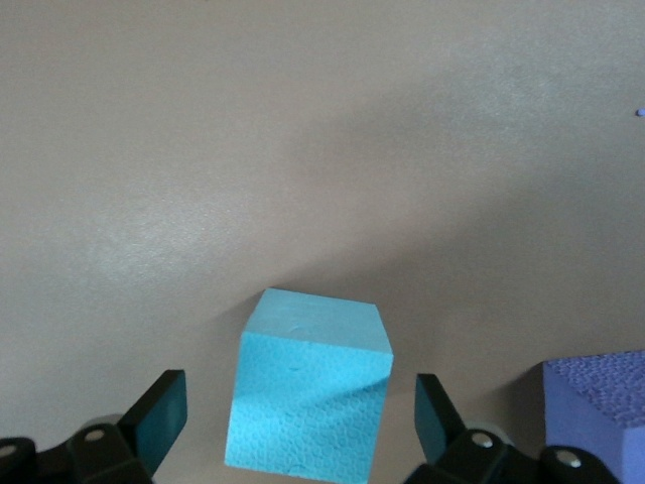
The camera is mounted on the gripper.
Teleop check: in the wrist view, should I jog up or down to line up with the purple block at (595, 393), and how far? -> down 9 millimeters
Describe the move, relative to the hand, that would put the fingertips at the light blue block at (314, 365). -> right 6 millimeters, then up 17 millimeters, then back 12 millimeters
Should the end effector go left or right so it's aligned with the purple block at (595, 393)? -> right
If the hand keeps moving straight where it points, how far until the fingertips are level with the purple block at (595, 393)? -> roughly 18 millimeters
